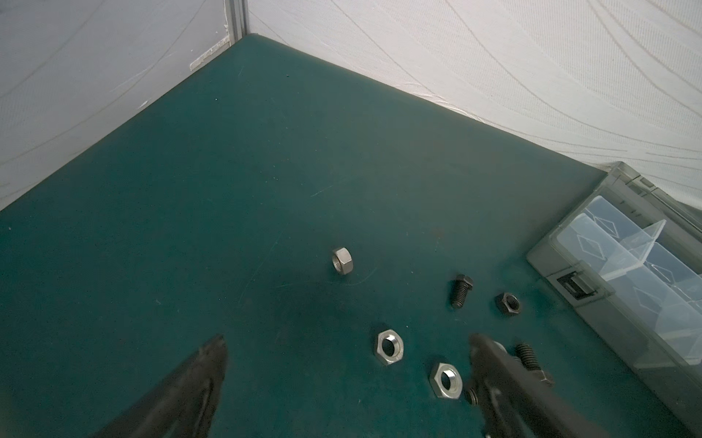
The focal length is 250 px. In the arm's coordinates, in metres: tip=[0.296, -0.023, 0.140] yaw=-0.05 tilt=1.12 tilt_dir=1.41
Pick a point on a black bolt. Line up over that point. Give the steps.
Black bolt: pixel (525, 352)
Spot straight below the gripper: (310, 382)
Error right in the image ≈ 0.205 m
Error up in the image ≈ 0.022 m
Image right, in the arm's axes = (cos(yaw), sin(yaw)) = (cos(-0.05), sin(-0.05)) = (0.999, -0.050)
Image up, in the arm's axes = (-sin(yaw), cos(yaw)) = (0.050, 0.999)
Move = error right · image right + error up · image up = 0.205 · (0.999, -0.050) + 0.022 · (0.050, 0.999) = (0.206, 0.012) m
Goal = tip + move = (0.296, -0.023) + (0.206, 0.012) = (0.502, -0.011) m
Distance to move = √(0.206² + 0.012²) = 0.206 m
Lined up before moving (within 0.02 m)? 0.206 ≥ 0.02, so no
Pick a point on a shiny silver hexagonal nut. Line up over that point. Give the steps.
Shiny silver hexagonal nut: pixel (388, 335)
Spot straight below the gripper: (310, 382)
Error right in the image ≈ 0.066 m
Error up in the image ≈ 0.032 m
Image right, in the arm's axes = (cos(yaw), sin(yaw)) = (cos(-0.05), sin(-0.05)) = (0.999, -0.050)
Image up, in the arm's axes = (-sin(yaw), cos(yaw)) = (0.050, 0.999)
Move = error right · image right + error up · image up = 0.066 · (0.999, -0.050) + 0.032 · (0.050, 0.999) = (0.068, 0.029) m
Goal = tip + move = (0.296, -0.023) + (0.068, 0.029) = (0.364, 0.006) m
Distance to move = √(0.068² + 0.029²) = 0.074 m
Lined up before moving (within 0.02 m)? 0.074 ≥ 0.02, so no
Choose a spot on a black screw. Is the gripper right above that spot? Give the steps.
Black screw: pixel (464, 281)
Spot straight below the gripper: (310, 382)
Error right in the image ≈ 0.156 m
Error up in the image ≈ 0.084 m
Image right, in the arm's axes = (cos(yaw), sin(yaw)) = (cos(-0.05), sin(-0.05)) = (0.999, -0.050)
Image up, in the arm's axes = (-sin(yaw), cos(yaw)) = (0.050, 0.999)
Move = error right · image right + error up · image up = 0.156 · (0.999, -0.050) + 0.084 · (0.050, 0.999) = (0.160, 0.076) m
Goal = tip + move = (0.296, -0.023) + (0.160, 0.076) = (0.456, 0.053) m
Distance to move = √(0.160² + 0.076²) = 0.177 m
Lined up (within 0.02 m)? 0.177 ≥ 0.02, so no
